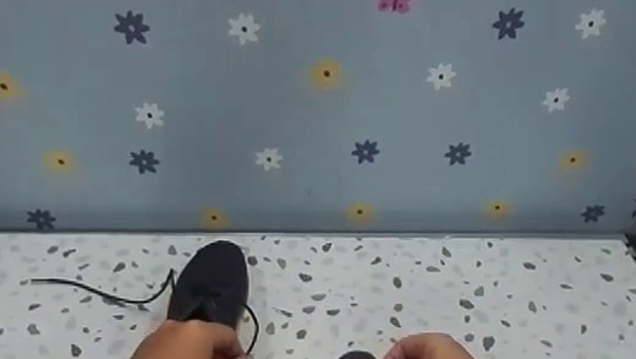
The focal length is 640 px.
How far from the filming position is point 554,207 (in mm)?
1003

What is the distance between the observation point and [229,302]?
0.743 metres

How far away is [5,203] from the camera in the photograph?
89.0 cm

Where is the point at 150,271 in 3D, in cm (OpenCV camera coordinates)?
(-22.4, 12.3, 85.4)

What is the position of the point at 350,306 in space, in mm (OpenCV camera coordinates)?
(44, 168, 843)

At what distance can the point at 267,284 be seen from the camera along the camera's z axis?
0.854m

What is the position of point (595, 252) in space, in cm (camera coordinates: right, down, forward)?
(42.3, 11.0, 97.4)

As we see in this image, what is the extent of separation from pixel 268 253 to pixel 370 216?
0.168 m

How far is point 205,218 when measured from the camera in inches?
36.79

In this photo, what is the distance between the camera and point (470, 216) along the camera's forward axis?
3.253 feet

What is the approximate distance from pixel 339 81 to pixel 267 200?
0.206 metres

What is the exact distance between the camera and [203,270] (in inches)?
31.23

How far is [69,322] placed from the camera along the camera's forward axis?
774mm

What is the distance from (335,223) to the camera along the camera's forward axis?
3.155 feet
